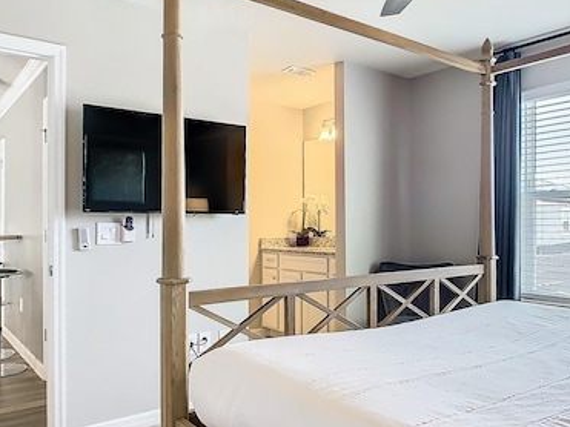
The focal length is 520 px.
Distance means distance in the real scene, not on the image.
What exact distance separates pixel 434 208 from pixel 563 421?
347 centimetres

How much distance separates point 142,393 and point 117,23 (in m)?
2.18

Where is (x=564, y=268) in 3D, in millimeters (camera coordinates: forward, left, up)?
(3528, -1959, -384)

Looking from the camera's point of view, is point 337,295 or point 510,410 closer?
point 510,410

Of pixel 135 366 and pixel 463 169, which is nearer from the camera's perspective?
pixel 135 366

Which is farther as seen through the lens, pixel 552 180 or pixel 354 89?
pixel 354 89

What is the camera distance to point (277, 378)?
138 centimetres

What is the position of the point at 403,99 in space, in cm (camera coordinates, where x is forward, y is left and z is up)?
(465, -107, 102)

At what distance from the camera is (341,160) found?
4278 millimetres

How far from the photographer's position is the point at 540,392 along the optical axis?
4.19 feet

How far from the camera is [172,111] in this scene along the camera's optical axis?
5.72ft

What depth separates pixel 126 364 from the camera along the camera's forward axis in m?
3.05

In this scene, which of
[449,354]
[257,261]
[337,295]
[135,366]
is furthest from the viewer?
[257,261]

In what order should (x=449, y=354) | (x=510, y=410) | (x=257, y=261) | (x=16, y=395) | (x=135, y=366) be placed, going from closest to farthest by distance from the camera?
(x=510, y=410), (x=449, y=354), (x=135, y=366), (x=16, y=395), (x=257, y=261)

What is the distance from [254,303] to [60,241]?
2786 mm

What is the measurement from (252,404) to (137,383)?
1923mm

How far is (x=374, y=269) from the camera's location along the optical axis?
14.5 ft

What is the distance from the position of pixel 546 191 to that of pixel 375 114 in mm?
1533

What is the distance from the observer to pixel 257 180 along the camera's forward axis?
5.92 meters

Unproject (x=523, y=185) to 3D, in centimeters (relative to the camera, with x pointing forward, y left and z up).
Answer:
(376, -176, 21)

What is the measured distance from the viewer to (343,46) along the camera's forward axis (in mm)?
3906

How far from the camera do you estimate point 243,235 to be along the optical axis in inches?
139

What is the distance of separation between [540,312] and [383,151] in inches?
96.9
